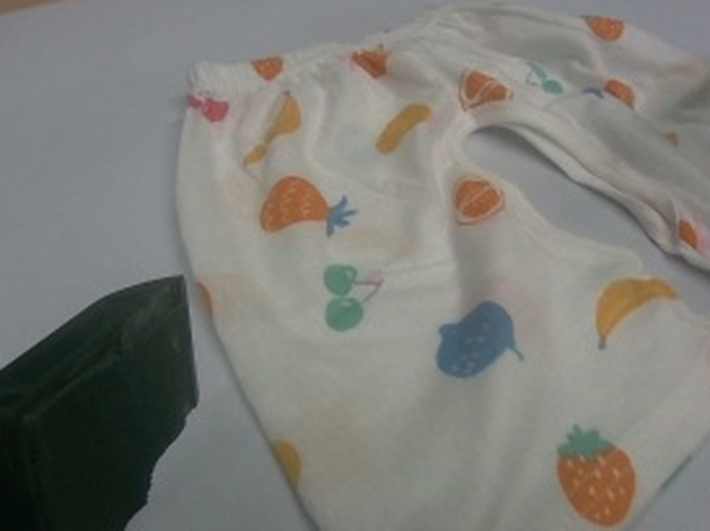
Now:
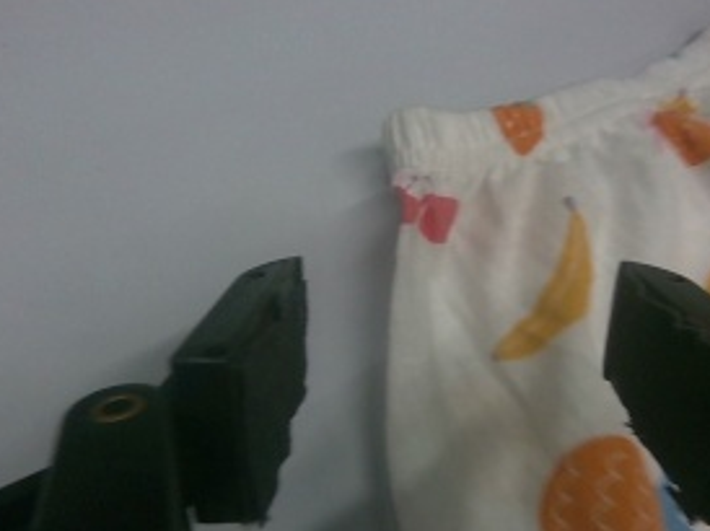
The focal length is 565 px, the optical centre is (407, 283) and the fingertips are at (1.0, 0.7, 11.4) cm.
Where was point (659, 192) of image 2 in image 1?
[350, 89]
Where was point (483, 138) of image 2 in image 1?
[244, 74]
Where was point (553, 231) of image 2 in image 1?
[283, 110]
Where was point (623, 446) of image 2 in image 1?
[300, 180]
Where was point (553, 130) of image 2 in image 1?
[287, 67]
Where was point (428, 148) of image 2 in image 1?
[209, 80]
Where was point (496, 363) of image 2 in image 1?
[245, 168]
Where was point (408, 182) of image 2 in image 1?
[197, 94]
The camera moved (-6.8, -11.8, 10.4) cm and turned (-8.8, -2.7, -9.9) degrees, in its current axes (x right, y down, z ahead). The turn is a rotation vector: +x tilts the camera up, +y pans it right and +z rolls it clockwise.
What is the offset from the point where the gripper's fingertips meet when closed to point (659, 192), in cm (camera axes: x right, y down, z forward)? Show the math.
In image 1: (350, 89)
Lens distortion: small
Corrected for the turn = (350, 89) rotated by (8.8, 2.7, 9.9) degrees = (418, -19)
Disparity in x = 418 - 659 = -241 px
Pixels from centre = 418 - 407 = 11 px
Depth = (focal length × move right - pixels from centre × move ahead) / disparity = (565 × (-6.8) - 11 × 10.4) / (-241) = (-3842 - 114.4) / (-241) = -3956.4 / (-241) = 16.4 cm
Right of the camera = (x - centre x) × depth / focal length = (659 - 407) × 16.4 / 565 = 7.3 cm
Down from the camera = (y - centre y) × depth / focal length = (192 - 283) × 16.4 / 565 = -2.6 cm
From the fingertips = (right, down, depth) - fingertips = (7.3, -2.6, 16.4) - (1.0, 0.7, 11.4) = (6.3, -3.3, 5.0) cm
Between the fingers? no
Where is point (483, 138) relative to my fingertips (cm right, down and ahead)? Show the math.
In image 1: (244, 74)
Lens distortion: small
Corrected for the turn = (244, 74) rotated by (8.8, 2.7, 9.9) degrees = (310, -53)
Disparity in y = -53 - 138 = -191 px
Pixels from centre = -53 - 283 = -336 px
Depth = (focal length × move down - pixels from centre × move ahead) / disparity = (565 × (-11.8) - (-336) × 10.4) / (-191) = (-6667 - (-3494.4)) / (-191) = -3172.6 / (-191) = 16.6 cm
Right of the camera = (x - centre x) × depth / focal length = (483 - 407) × 16.6 / 565 = 2.2 cm
Down from the camera = (y - centre y) × depth / focal length = (138 - 283) × 16.6 / 565 = -4.3 cm
From the fingertips = (right, down, depth) - fingertips = (2.2, -4.3, 16.6) - (1.0, 0.7, 11.4) = (1.2, -5.0, 5.2) cm
Between the fingers? no
